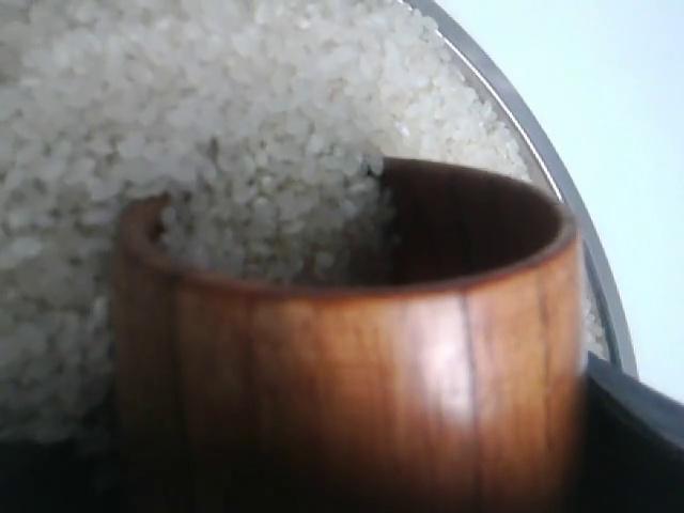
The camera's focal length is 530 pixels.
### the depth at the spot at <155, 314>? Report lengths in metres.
Relative to the camera, the spot at <155, 314> sits at a depth of 0.068 m.

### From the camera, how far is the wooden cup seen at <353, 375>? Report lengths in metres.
The estimated depth of the wooden cup seen at <353, 375> from the camera is 0.061 m.

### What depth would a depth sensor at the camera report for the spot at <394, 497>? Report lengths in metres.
Relative to the camera, the spot at <394, 497> sits at a depth of 0.064 m.

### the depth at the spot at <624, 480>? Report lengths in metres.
Seen from the camera, the spot at <624, 480> lies at a depth of 0.077 m.

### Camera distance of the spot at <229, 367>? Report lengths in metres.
The camera is separated from the spot at <229, 367> by 0.063 m.

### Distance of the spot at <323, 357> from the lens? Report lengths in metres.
The spot at <323, 357> lies at roughly 0.061 m from the camera.

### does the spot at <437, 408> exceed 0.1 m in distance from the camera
No

